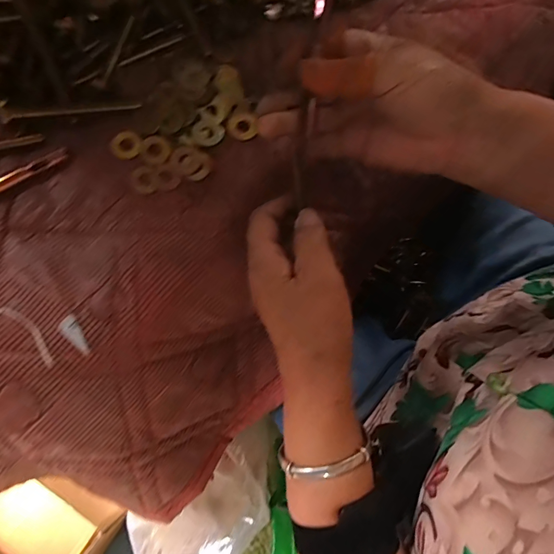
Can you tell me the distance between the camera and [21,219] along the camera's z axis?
277 millimetres

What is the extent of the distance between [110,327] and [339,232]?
20.0cm

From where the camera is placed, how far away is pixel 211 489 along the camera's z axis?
487mm

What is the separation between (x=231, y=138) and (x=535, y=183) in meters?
0.214

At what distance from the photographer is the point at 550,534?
15.1 centimetres

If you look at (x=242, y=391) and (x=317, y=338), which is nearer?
(x=317, y=338)

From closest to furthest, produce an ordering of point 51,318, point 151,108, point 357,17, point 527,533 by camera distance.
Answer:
point 527,533, point 51,318, point 151,108, point 357,17

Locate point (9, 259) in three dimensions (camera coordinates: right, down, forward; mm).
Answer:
(-199, -13, 270)

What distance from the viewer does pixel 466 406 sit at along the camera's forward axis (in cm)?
24.1

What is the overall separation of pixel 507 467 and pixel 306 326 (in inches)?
4.69

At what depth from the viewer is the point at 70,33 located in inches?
12.13

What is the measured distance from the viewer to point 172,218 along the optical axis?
27.6cm

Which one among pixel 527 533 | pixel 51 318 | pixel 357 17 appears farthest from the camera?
pixel 357 17

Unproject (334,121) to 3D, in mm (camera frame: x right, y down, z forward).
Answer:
(39, -105, 246)

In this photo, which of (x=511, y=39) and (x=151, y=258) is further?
(x=511, y=39)

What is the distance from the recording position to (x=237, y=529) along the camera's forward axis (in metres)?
0.413

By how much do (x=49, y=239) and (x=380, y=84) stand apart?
254 millimetres

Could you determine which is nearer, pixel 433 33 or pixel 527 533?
pixel 527 533

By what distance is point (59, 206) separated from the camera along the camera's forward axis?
0.917 ft

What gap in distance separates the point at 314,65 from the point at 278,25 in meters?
0.147

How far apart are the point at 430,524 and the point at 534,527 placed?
2.12 inches

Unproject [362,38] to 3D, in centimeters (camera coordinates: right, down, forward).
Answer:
(5.2, -14.6, 22.2)

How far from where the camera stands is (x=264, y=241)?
0.751 feet
